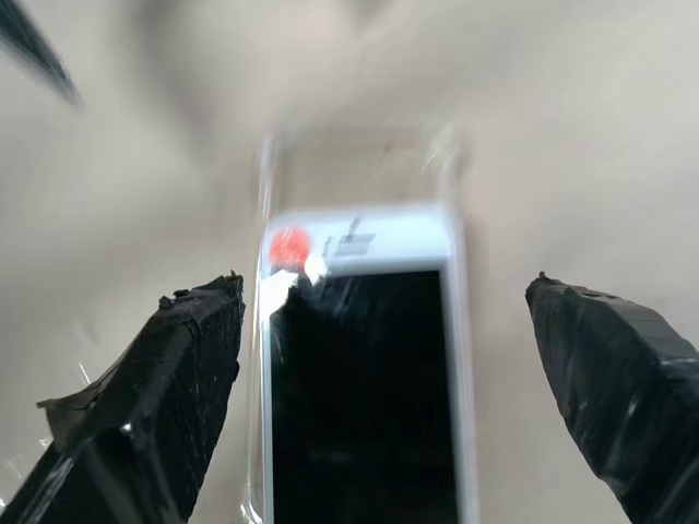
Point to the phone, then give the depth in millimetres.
(360,372), 108 millimetres
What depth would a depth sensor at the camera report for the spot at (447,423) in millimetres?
113
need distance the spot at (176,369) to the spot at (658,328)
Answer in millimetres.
75
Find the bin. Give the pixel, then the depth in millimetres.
Not found.
